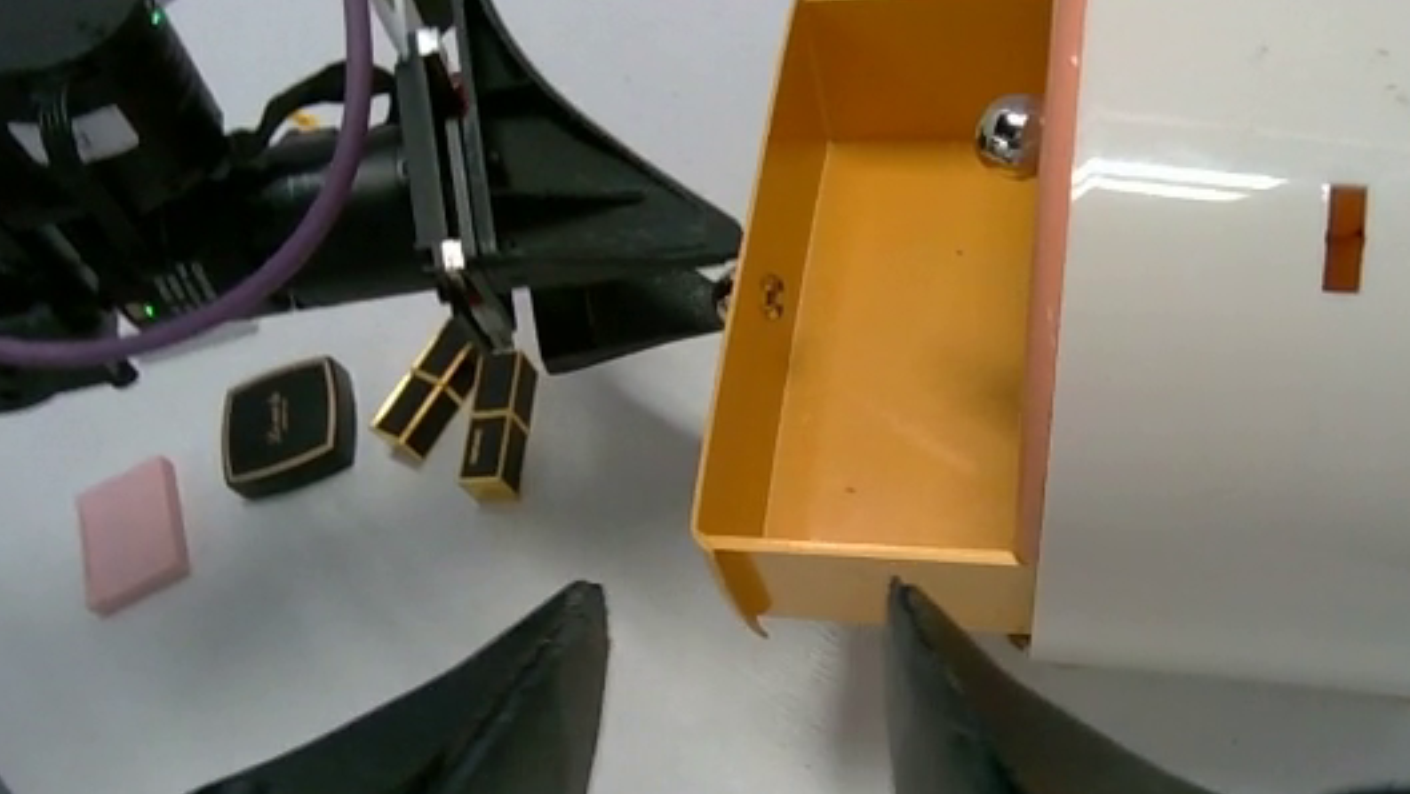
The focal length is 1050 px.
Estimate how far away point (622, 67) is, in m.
0.631
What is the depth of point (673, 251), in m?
0.313
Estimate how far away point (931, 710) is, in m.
0.108
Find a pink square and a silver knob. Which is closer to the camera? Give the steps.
Pink square: at (129, 515), depth ≈ 54.6 cm
Silver knob: at (1011, 129), depth ≈ 27.5 cm
Depths: 27.5 < 54.6
Closer to the camera: silver knob
